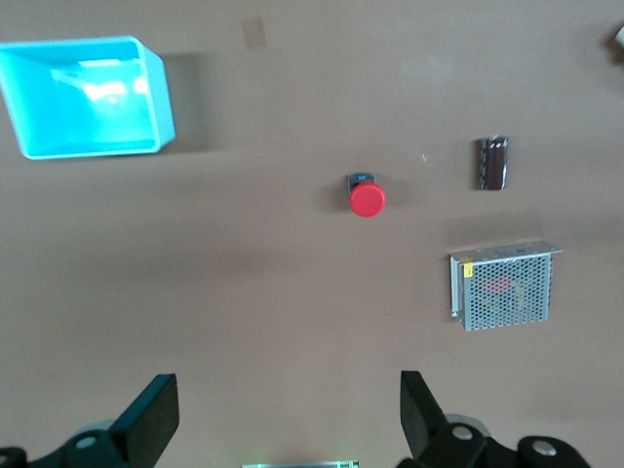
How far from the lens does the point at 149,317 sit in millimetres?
534

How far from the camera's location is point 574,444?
0.614m

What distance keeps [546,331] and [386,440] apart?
299mm

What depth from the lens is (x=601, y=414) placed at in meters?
0.594

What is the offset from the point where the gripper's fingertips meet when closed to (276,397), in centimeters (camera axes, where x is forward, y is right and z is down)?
(41.5, -4.9, 18.2)

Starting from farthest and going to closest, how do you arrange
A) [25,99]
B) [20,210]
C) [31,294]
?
[31,294]
[20,210]
[25,99]

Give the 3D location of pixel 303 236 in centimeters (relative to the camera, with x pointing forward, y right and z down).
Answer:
(49.7, -1.5, -0.2)

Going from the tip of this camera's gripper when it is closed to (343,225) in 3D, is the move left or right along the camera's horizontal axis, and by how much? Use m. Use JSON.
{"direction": "right", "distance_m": 0.048}

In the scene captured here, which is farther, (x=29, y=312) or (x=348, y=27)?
(x=29, y=312)

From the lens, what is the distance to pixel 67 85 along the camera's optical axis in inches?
17.08

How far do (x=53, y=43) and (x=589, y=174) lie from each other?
2.020 ft

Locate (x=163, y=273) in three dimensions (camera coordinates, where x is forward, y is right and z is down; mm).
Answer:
(512, -206, 48)

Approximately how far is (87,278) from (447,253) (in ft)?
1.608

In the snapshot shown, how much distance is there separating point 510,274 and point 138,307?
500 millimetres

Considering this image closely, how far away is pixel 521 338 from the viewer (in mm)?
549

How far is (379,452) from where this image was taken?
61.7cm

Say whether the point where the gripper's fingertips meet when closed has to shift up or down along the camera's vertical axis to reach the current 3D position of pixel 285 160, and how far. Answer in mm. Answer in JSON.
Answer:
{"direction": "up", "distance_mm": 158}

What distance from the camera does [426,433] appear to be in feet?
0.376

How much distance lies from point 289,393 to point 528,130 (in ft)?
1.610

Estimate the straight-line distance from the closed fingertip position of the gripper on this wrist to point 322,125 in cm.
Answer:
35.0

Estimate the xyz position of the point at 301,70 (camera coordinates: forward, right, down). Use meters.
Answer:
(0.432, -0.015, -0.193)

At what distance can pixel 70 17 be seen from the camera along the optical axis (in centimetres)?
41.4

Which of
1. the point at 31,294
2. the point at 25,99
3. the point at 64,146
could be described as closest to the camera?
the point at 25,99

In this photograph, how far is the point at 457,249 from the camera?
1.653 ft

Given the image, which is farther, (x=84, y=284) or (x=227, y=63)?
(x=84, y=284)

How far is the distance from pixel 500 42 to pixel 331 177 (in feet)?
0.803

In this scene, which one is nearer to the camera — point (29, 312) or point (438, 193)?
point (438, 193)
